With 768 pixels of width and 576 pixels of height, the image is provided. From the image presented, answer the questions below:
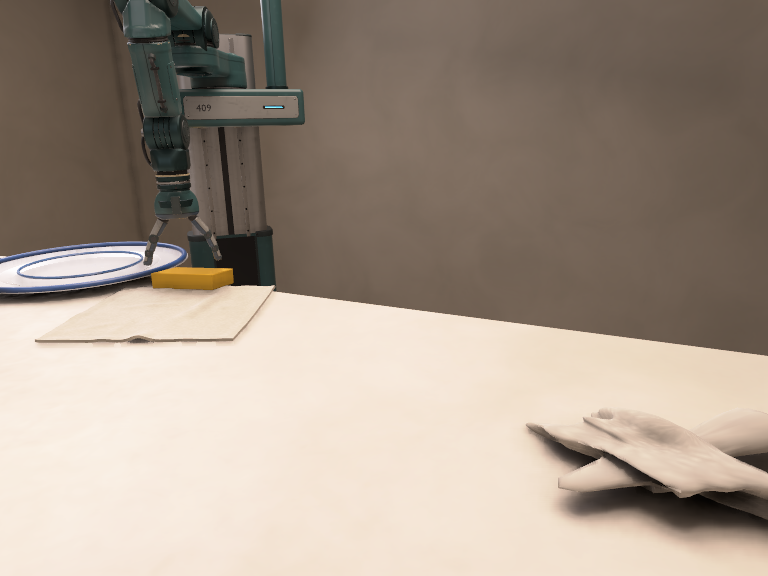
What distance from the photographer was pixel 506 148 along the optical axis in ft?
8.407

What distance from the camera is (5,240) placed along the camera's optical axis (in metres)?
2.998

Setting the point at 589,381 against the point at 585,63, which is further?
the point at 585,63

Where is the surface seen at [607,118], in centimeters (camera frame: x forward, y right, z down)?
(234.5, 94.6, -71.7)

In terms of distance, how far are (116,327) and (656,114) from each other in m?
2.212

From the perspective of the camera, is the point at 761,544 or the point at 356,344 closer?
the point at 761,544

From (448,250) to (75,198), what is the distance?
2.270m

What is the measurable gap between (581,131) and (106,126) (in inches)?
111.13

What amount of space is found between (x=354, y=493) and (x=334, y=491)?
0.017 meters

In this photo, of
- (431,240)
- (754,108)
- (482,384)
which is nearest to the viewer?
(482,384)

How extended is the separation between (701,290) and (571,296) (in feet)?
1.744

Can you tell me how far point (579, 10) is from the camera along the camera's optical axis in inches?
90.08

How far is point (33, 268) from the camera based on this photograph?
49.31 inches

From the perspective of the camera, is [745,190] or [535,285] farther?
[535,285]

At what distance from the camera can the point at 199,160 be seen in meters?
1.441

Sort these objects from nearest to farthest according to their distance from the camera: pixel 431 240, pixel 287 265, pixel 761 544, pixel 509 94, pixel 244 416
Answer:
pixel 761 544 → pixel 244 416 → pixel 509 94 → pixel 431 240 → pixel 287 265

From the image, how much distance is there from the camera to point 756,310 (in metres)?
2.284

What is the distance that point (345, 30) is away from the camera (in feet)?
9.061

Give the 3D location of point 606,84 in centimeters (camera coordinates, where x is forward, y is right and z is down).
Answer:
(231.4, 92.9, -85.0)

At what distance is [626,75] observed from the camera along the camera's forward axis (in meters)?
2.273

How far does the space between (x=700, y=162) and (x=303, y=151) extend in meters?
1.920

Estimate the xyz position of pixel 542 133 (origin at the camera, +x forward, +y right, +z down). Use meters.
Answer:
(2.476, 0.708, -0.690)

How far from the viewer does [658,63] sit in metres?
2.214
